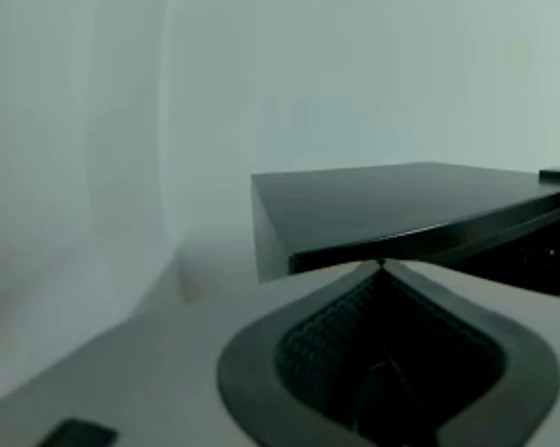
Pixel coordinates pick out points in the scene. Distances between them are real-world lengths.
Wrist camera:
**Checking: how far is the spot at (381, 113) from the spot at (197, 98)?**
About 44.4 centimeters apart.

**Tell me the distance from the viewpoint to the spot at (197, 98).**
Approximately 58.7 centimeters.

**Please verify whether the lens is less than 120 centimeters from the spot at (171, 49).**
Yes.

